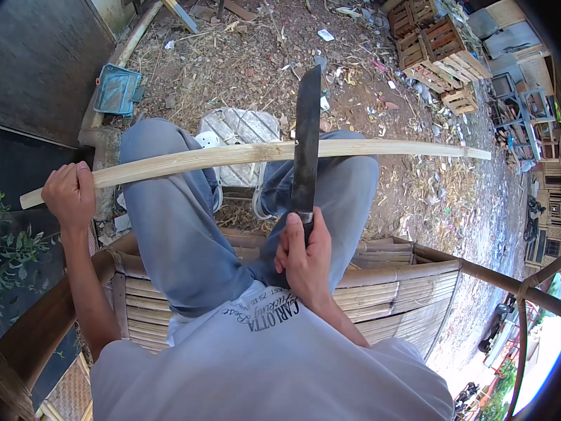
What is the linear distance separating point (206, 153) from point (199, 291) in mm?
214

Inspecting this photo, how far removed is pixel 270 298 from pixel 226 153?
8.51 inches

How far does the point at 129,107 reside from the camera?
915mm

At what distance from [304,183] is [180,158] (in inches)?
5.94

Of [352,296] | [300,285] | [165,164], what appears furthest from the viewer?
[352,296]

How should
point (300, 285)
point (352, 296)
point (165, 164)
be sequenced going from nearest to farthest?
1. point (165, 164)
2. point (300, 285)
3. point (352, 296)

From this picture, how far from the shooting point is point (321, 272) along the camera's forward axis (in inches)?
9.95

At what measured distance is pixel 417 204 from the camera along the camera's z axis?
1.475 meters

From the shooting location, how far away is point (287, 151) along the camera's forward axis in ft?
0.835

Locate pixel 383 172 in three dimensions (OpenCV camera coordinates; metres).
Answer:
(0.734, -0.261, 1.383)

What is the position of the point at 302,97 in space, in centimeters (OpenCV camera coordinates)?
(3.0, -13.7, 23.7)

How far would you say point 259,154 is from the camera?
24.4 centimetres

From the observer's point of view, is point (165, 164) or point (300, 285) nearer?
point (165, 164)

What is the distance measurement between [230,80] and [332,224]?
115.0 cm

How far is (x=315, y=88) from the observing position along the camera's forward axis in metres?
0.232

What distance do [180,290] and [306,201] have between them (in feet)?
0.725

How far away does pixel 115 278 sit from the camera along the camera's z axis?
15.89 inches

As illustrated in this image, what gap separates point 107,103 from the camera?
0.824 metres

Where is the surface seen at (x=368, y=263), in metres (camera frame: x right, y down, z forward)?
(0.480, 0.283, 1.079)

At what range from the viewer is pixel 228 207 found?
1100 mm

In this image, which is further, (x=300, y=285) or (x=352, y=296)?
(x=352, y=296)

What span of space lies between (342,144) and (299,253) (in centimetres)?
15.7
